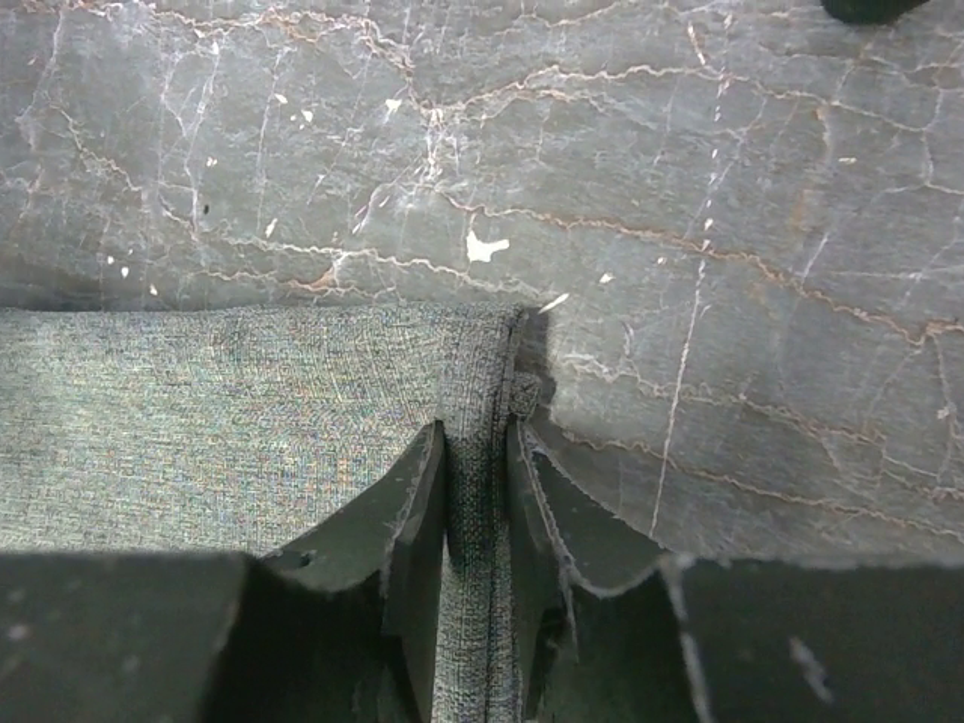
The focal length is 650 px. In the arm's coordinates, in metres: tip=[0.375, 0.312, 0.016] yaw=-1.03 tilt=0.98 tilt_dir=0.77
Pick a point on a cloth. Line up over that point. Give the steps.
Cloth: pixel (161, 430)
Where the gripper would land: (477, 436)
Offset right in the picture ≈ -0.097 m
Offset up in the picture ≈ 0.000 m
Picture right, in the arm's axes = (cos(yaw), sin(yaw)) = (cos(-1.03), sin(-1.03)) = (0.515, -0.857)
Picture up, in the arm's axes = (-sin(yaw), cos(yaw)) = (0.857, 0.515)
Move = offset right × picture right + offset up × picture up = -0.097 × (0.515, -0.857) + 0.000 × (0.857, 0.515) = (-0.050, 0.083) m
Target = tip + move = (0.375, 0.312) + (-0.050, 0.083) = (0.325, 0.395) m
Length of the move = √((-0.050)² + 0.083²) = 0.097 m
Lined up already (within 0.02 m)? 0.097 ≥ 0.02, so no
